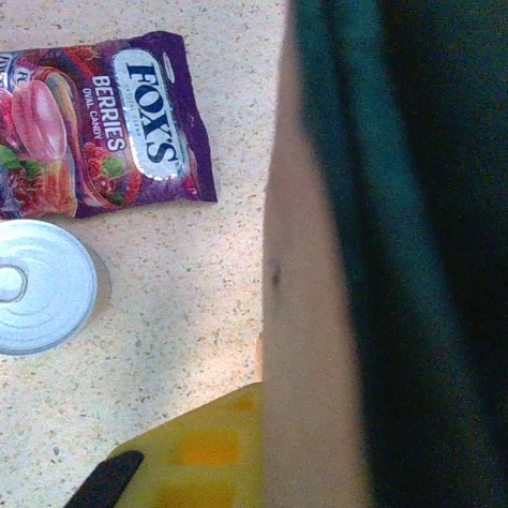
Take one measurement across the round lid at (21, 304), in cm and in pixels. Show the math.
Real size: about 7.3 cm
Endpoints: (21, 220), (21, 354)
Size in pixels = 354 - 220 = 134 px
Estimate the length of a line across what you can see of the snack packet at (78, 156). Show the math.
Real size: about 11.5 cm
Endpoints: (69, 47), (84, 217)
Size in pixels = sqrt((84 - 69)^2 + (217 - 47)^2) = 171 px
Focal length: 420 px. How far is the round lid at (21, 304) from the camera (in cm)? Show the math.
Depth = focal length * real size / size in pixels = 420 * 7.3 / 134 = 22.9 cm
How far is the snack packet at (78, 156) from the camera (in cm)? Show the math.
Depth = focal length * real size / size in pixels = 420 * 11.5 / 171 = 28.2 cm
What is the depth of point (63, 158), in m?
0.28
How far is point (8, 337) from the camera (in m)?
0.22
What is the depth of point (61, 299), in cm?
23.2
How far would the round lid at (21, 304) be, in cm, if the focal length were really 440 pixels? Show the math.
Depth = focal length * real size / size in pixels = 440 * 7.3 / 134 = 24.0 cm
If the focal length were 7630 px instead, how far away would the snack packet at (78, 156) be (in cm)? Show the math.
Depth = focal length * real size / size in pixels = 7630 * 11.5 / 171 = 513.1 cm
